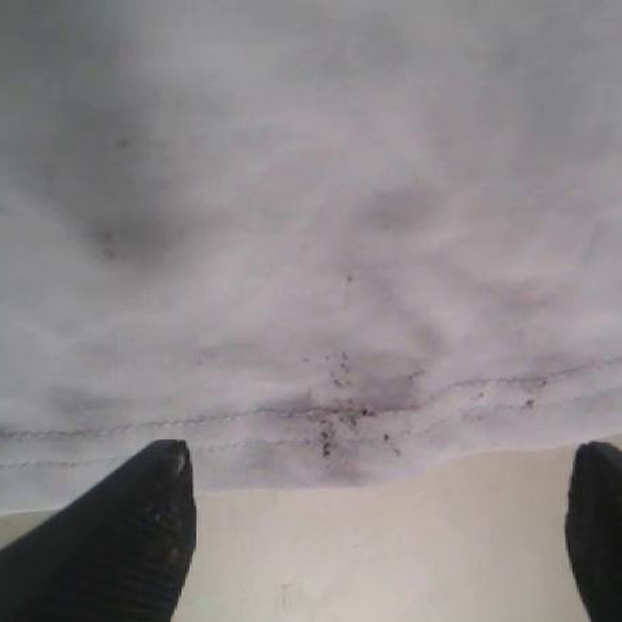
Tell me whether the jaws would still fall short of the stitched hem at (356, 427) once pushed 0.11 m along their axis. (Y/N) N
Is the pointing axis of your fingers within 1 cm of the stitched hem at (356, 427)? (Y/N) N
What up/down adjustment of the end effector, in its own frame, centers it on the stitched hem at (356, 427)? down: 0.020 m
